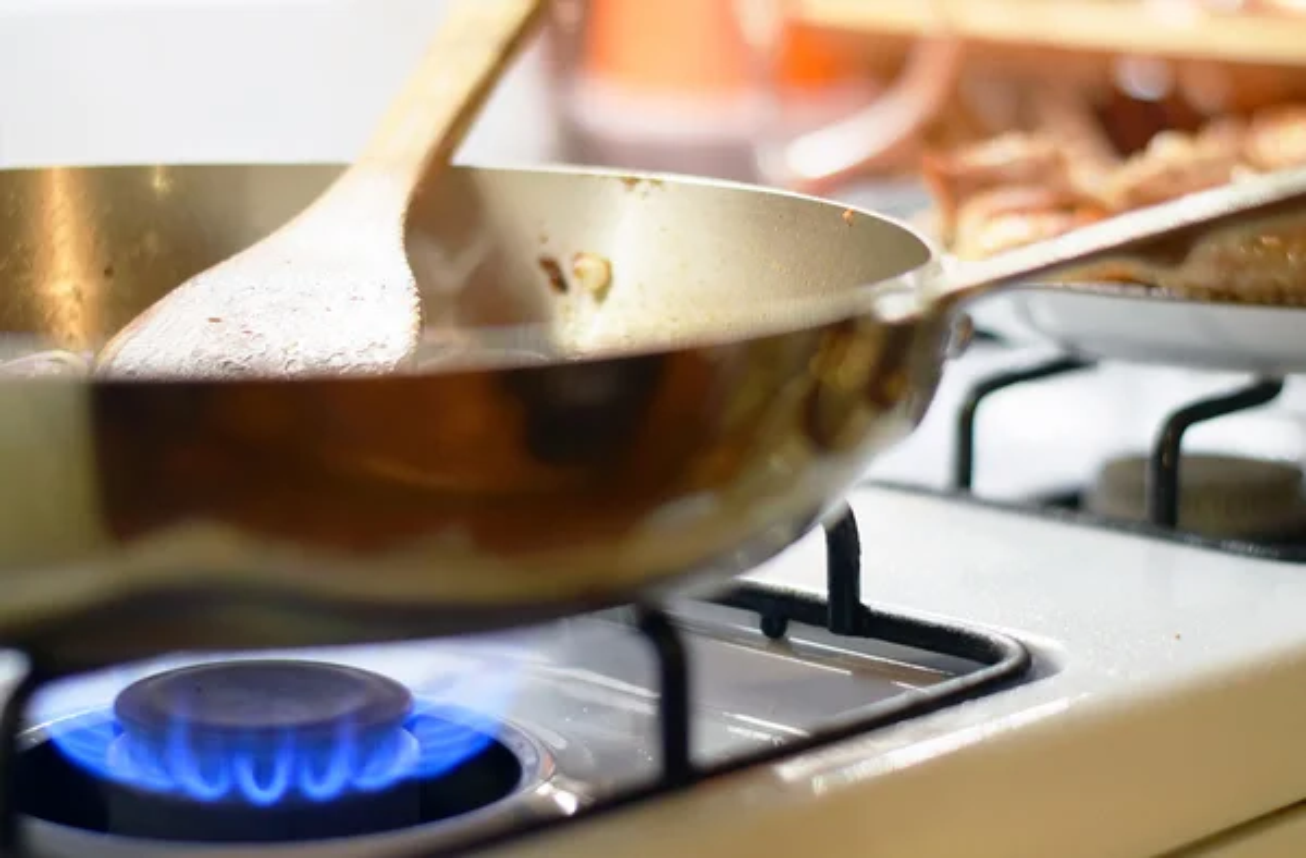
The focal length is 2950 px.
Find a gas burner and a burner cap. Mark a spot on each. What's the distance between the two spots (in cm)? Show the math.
Gas burner: at (270, 756), depth ≈ 71.2 cm
Burner cap: at (262, 700), depth ≈ 74.6 cm
Difference in the image plane ≈ 1.2 cm
Depth difference = 74.6 - 71.2 = 3.4 cm
Total distance = sqrt(difference in the image plane^2 + depth difference^2) = sqrt(1.2^2 + 3.4^2) = 3.6 cm
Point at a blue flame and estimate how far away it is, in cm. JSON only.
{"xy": [277, 758], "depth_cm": 71.1}
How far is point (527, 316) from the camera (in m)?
0.943
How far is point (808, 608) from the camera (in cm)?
85.0
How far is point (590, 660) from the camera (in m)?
0.847
